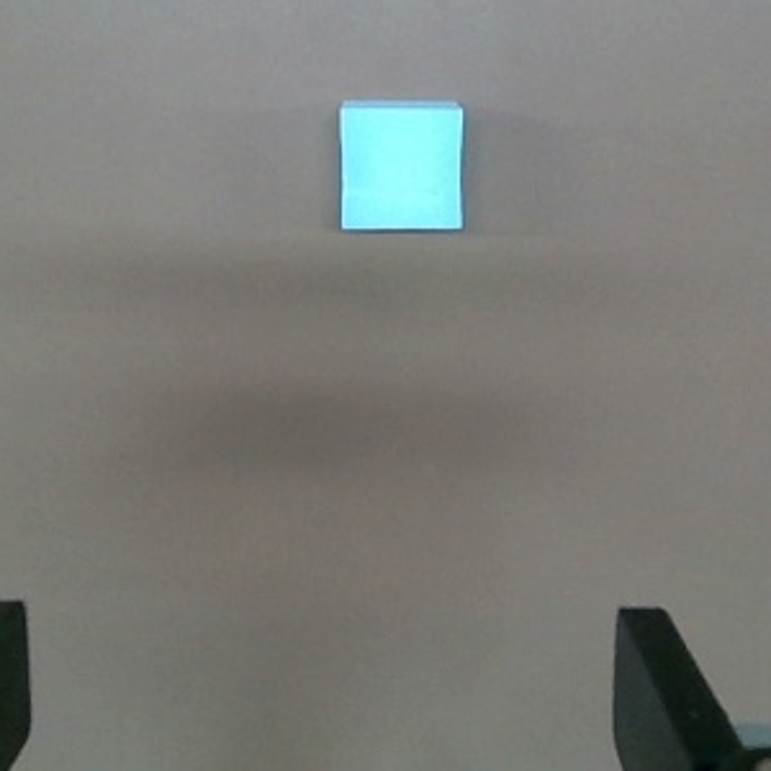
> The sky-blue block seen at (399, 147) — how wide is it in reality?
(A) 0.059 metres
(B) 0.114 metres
A
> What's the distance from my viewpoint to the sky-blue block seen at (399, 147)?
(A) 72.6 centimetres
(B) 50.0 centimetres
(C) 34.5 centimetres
B
